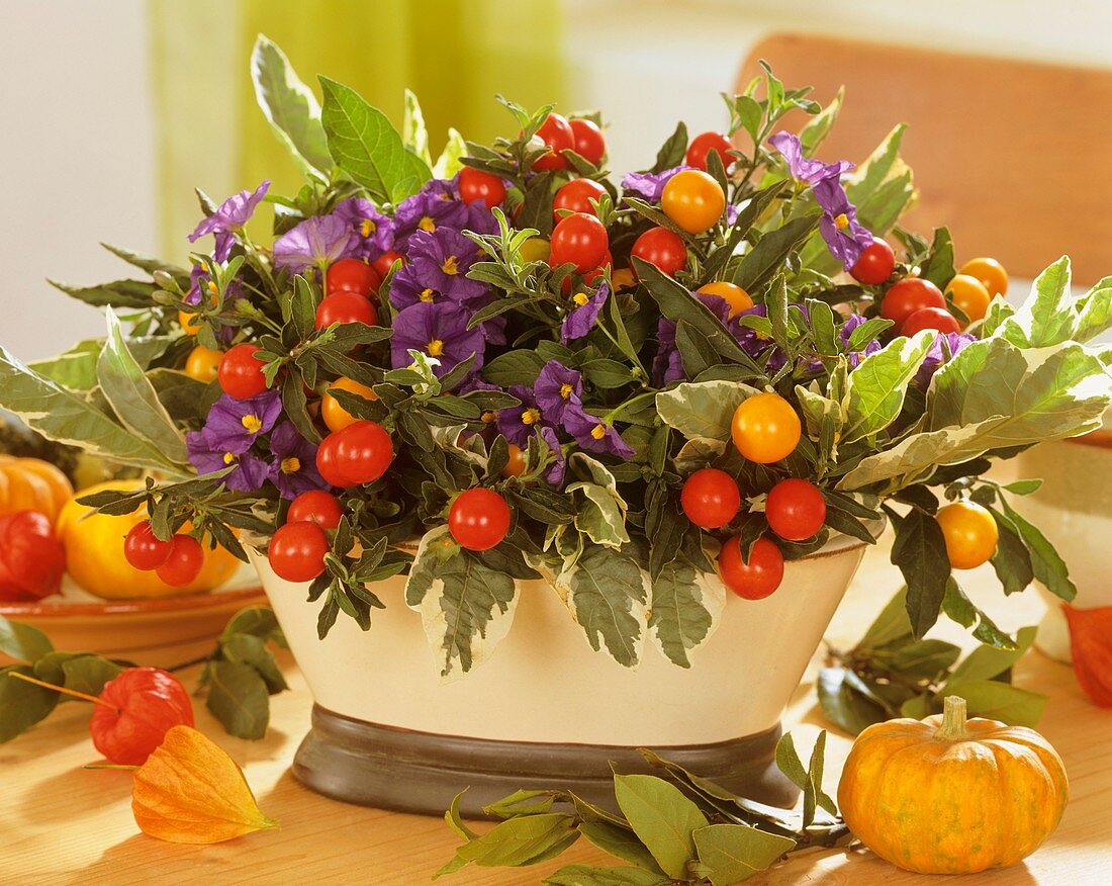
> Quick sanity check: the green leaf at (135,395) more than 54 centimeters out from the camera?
yes
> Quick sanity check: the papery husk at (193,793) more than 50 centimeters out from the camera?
yes
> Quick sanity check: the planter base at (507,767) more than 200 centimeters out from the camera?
no
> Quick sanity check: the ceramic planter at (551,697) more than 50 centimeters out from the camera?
yes
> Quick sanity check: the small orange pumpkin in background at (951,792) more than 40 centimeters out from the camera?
yes
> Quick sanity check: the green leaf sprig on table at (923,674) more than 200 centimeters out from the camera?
no
